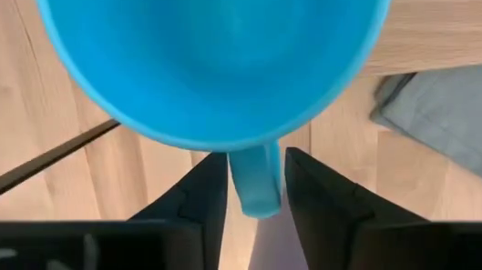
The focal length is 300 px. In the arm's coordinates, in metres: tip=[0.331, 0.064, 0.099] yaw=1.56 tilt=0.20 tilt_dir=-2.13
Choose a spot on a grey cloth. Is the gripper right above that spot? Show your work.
Grey cloth: pixel (456, 107)
Where the gripper would land: (261, 159)
Error right in the picture ≈ 0.116 m
Error up in the picture ≈ -0.002 m
Picture right, in the arm's axes = (cos(yaw), sin(yaw)) = (cos(1.56), sin(1.56)) = (0.011, 1.000)
Picture up, in the arm's axes = (-sin(yaw), cos(yaw)) = (-1.000, 0.011)
Move = error right · picture right + error up · picture up = 0.116 · (0.011, 1.000) + (-0.002) · (-1.000, 0.011) = (0.003, 0.116) m
Goal = tip + move = (0.331, 0.064) + (0.003, 0.116) = (0.334, 0.180) m
Distance to move = √(0.003² + 0.116²) = 0.116 m
Lined up (within 0.02 m)? 0.116 ≥ 0.02, so no
